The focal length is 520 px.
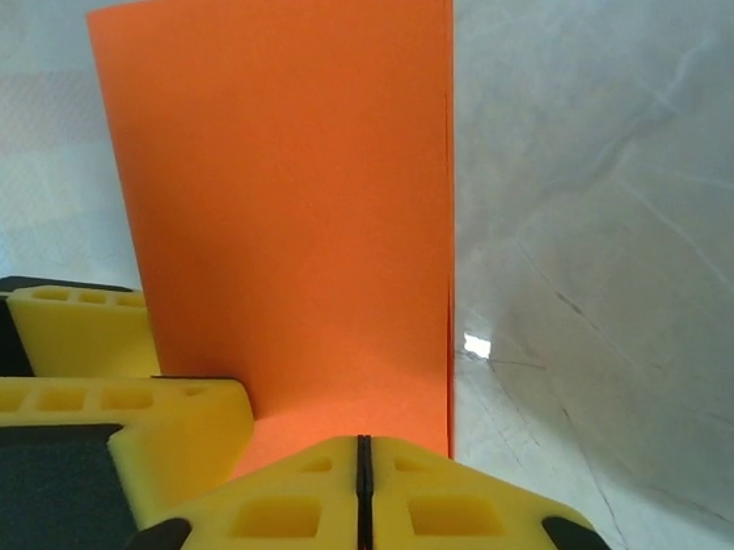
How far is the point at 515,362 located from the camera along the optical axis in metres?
0.094

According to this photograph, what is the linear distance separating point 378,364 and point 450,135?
52 millimetres

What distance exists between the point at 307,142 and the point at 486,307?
4.7 centimetres

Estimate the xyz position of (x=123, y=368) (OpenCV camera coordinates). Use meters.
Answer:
(-0.075, 0.029, 0.157)

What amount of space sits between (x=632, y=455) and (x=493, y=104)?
0.201ft

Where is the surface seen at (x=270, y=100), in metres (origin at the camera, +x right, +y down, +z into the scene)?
(-0.019, -0.035, 0.101)

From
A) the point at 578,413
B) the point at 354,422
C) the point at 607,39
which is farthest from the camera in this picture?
the point at 354,422

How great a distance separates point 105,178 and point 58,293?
52mm

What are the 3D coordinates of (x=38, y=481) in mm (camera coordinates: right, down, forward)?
(-57, 36, 88)

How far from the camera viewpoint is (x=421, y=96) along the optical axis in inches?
3.48

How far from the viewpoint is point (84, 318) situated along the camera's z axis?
150 mm

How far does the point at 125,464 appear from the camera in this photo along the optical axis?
0.093m

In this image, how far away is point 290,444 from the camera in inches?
5.11

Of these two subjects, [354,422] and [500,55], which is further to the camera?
[354,422]

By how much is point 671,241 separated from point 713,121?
16 mm

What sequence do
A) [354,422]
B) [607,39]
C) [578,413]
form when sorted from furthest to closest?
[354,422] > [578,413] > [607,39]

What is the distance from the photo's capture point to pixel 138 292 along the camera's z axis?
170mm

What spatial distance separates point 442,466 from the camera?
0.077 metres

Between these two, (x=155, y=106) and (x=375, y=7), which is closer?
(x=375, y=7)

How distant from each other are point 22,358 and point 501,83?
0.149m

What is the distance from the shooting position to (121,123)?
0.113m

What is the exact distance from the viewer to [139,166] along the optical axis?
0.115 metres

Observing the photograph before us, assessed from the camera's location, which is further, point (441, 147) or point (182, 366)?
point (182, 366)
